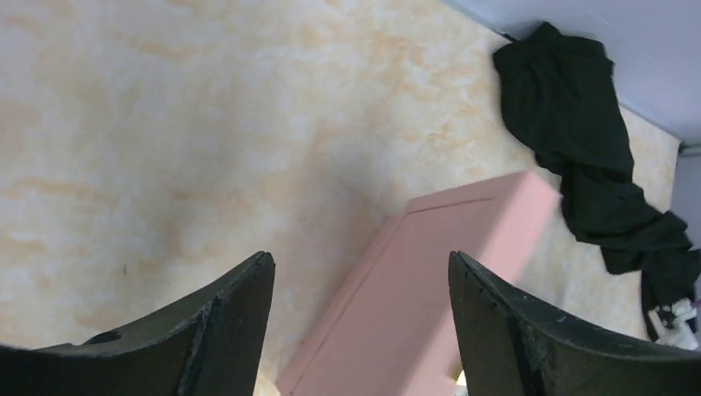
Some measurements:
The range from the camera to the point at <44, 56> is 332 millimetres.
The 3D distance between the point at <336, 23> and the point at <522, 239> comes to 327 millimetres.
The actual distance between the point at <87, 330> and the point at <44, 56> is close to 231 millimetres.
In this photo, of the point at <628, 121> and the point at <344, 112>, the one closer to the camera is the point at <344, 112>.
